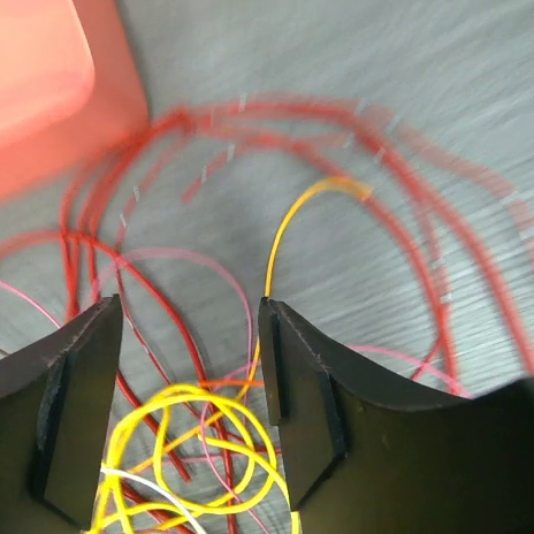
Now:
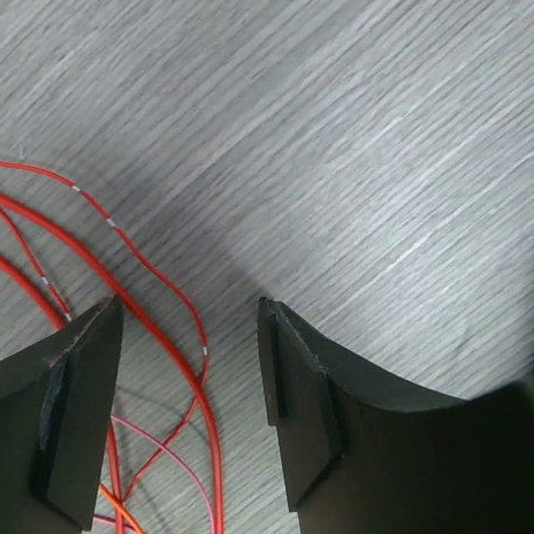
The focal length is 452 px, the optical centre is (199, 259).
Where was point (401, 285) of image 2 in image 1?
out of view
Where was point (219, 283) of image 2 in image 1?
out of view
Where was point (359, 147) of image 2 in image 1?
out of view
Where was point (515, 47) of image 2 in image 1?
out of view
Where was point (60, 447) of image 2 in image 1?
on the gripper
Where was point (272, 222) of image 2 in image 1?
out of view
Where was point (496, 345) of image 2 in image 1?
out of view
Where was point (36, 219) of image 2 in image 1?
[445, 214]
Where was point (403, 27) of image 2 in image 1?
out of view
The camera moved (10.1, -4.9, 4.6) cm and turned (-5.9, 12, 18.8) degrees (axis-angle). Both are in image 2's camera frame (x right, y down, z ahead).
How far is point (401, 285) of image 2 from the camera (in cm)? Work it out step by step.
Same point in image 1: out of view, so can't triangulate
Estimated depth ≈ 14.9 cm
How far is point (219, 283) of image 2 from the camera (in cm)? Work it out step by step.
Same point in image 1: out of view, so can't triangulate
Estimated depth ≈ 15.2 cm
